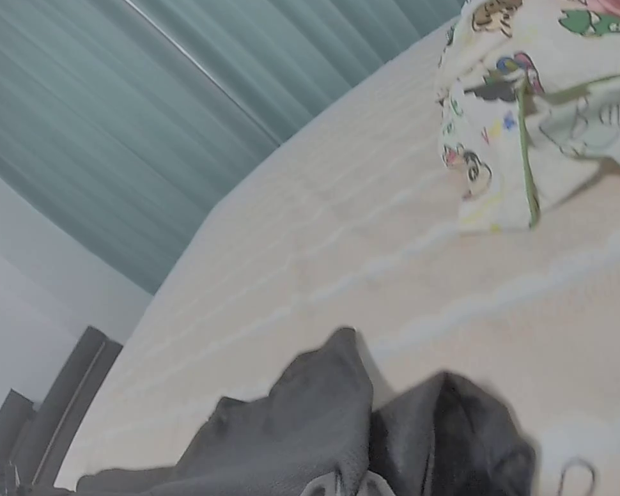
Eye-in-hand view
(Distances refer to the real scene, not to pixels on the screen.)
The direct distance between the point at x=315, y=93 and the point at x=156, y=326 works out to 121 cm.
Along the camera's viewing axis, the point at x=560, y=101 is 15 cm out.
The segment joining the point at x=560, y=101 and the point at x=100, y=182 has a length of 229 cm.
The actual distance between the point at x=57, y=441 and the point at x=78, y=73 is close to 204 cm.
The point at x=78, y=73 appears at a camera distance of 147 cm.
The camera's distance to the point at x=57, y=441 comes out to 148 cm.
The range offset of the point at x=100, y=182 beyond the point at x=156, y=326 is 120 cm.
The depth of the point at x=315, y=93 is 147 cm.
